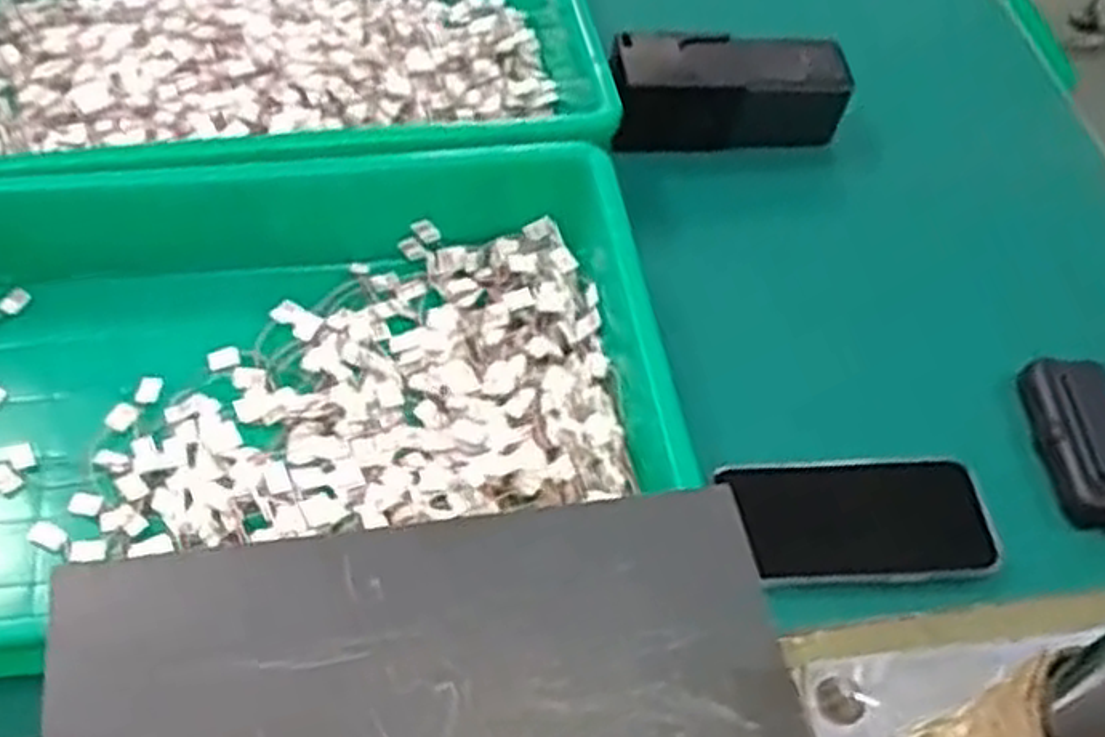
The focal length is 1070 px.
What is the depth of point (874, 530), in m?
0.573
